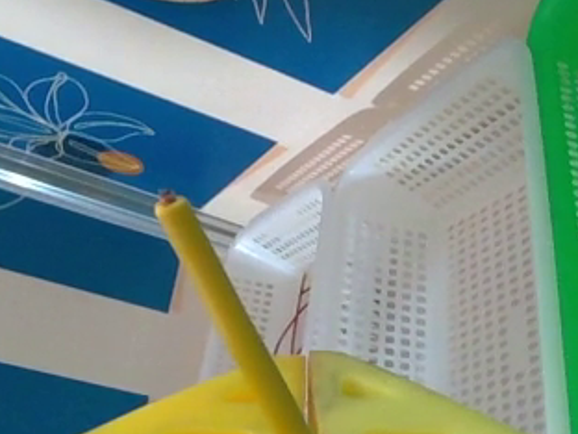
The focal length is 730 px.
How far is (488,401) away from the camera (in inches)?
22.55

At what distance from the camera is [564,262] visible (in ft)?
1.345

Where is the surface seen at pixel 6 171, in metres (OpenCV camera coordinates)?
(-0.362, -0.059, 0.935)

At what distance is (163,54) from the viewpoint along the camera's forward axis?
692 mm

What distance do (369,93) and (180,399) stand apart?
646mm

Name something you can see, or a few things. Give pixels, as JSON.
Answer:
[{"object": "yellow cable", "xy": [228, 305]}]

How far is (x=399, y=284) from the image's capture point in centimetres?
66.8

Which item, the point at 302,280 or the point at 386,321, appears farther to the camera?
the point at 302,280

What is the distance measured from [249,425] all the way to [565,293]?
1.184 ft

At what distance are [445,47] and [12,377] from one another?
25.17 inches

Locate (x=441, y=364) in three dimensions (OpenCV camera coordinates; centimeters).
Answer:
(13.0, 12.4, 63.5)

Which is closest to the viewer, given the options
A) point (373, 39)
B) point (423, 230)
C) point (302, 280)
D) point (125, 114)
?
point (373, 39)

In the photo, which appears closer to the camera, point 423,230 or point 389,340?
point 389,340

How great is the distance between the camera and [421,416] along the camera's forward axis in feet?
0.251

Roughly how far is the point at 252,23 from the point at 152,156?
320mm

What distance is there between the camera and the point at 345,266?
0.660 metres

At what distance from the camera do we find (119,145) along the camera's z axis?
889mm

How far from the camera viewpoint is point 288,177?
896mm
